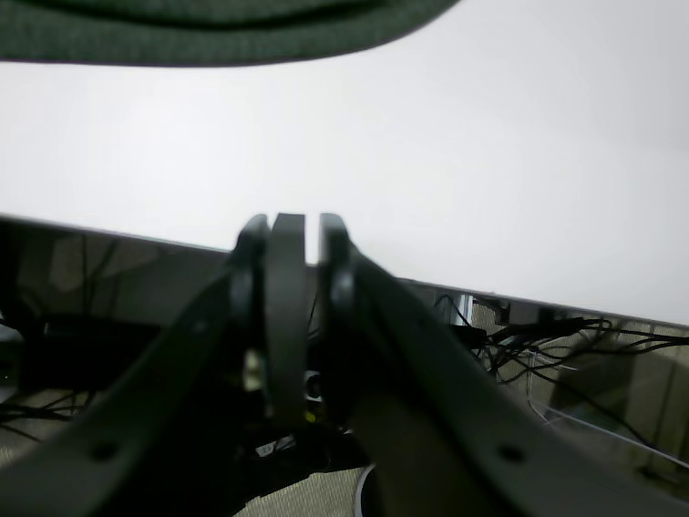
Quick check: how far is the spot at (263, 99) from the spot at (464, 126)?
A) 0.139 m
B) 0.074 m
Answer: B
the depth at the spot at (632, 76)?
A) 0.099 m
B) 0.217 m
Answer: B
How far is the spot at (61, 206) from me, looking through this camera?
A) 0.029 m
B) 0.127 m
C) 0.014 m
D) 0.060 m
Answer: B
